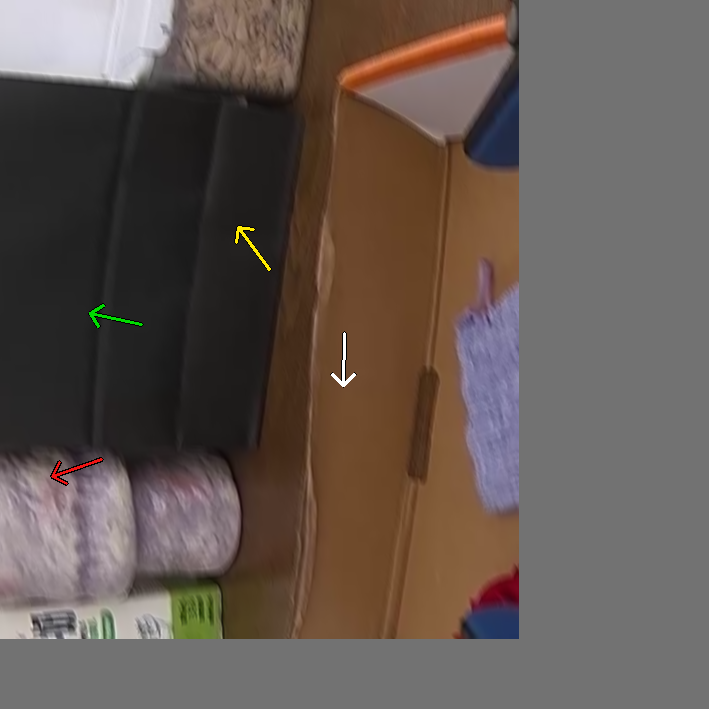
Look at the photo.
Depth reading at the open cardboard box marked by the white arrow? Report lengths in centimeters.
32 cm

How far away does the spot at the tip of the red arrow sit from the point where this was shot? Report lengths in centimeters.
48 cm

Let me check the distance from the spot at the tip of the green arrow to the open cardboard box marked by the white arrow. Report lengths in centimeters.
21 cm

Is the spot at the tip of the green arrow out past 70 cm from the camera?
no

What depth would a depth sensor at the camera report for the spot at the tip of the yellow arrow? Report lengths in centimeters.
48 cm

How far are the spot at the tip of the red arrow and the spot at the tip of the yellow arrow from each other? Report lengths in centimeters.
23 cm

